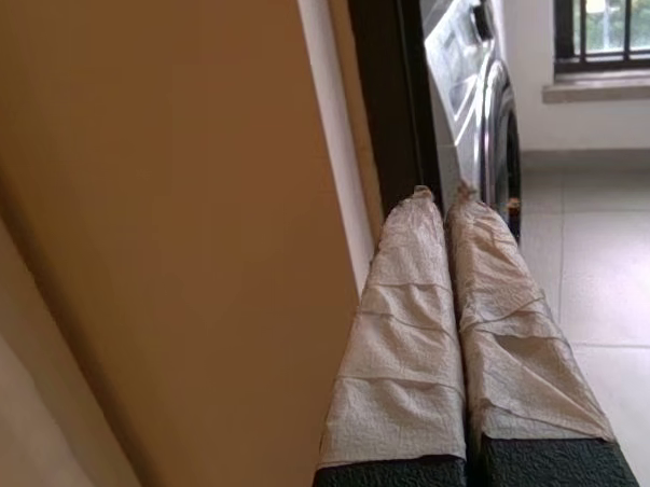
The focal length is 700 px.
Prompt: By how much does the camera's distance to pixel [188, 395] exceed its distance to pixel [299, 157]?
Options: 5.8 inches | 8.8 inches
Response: 5.8 inches

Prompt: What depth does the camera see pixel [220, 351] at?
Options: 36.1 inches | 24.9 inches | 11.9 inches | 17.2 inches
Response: 24.9 inches

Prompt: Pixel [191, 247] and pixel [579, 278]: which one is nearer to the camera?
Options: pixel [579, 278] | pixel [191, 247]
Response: pixel [191, 247]

